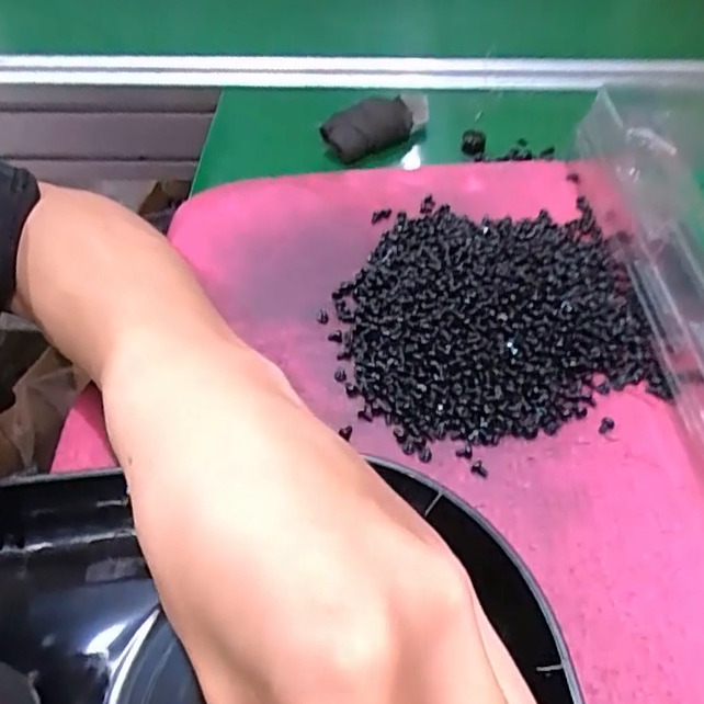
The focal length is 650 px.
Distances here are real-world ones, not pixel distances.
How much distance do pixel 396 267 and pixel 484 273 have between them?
0.144 ft

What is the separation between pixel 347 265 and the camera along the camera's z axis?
316 mm

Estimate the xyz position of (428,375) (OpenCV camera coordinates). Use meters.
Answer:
(0.031, 0.010, 0.265)

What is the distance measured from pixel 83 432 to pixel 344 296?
12.8 centimetres

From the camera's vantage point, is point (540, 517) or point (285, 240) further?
point (285, 240)

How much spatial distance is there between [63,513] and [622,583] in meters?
0.188

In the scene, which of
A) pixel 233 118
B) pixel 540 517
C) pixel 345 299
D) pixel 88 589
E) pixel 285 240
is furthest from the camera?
pixel 233 118

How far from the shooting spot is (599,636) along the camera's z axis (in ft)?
0.686

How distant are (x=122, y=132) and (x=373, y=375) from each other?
0.341 metres

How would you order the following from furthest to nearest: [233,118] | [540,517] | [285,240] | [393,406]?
[233,118] > [285,240] > [393,406] > [540,517]

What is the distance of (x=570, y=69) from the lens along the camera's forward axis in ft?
1.533

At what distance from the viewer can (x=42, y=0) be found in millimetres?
347

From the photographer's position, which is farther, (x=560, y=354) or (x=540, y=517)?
(x=560, y=354)

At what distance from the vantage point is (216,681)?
14.5 cm

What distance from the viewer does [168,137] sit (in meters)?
0.493

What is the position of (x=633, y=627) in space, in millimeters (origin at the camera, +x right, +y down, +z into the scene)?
(92, 90, 211)

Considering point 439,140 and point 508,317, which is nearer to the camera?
point 508,317

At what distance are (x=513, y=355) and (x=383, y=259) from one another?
0.273ft

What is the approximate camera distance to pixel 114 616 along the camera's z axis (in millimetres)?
208

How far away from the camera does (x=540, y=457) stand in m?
0.252

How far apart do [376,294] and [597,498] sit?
127 mm

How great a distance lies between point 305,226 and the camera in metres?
0.333

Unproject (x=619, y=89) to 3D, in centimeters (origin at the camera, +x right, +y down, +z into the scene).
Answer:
(19.5, -19.2, 47.4)
